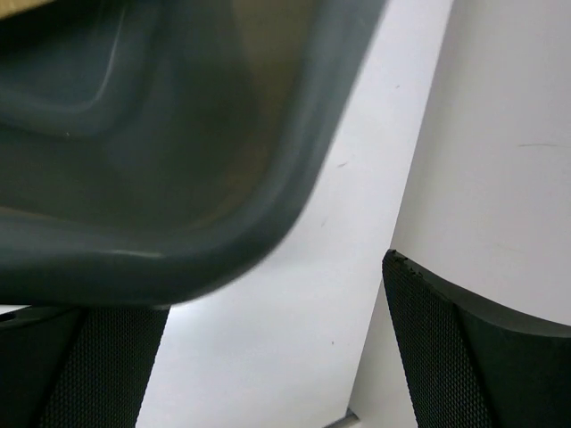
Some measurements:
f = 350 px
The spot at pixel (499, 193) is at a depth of 0.356 meters.
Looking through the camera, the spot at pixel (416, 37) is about 0.342 meters away.
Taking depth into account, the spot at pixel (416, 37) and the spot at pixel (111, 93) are 0.289 meters apart.
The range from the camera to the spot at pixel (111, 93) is 0.192 meters.
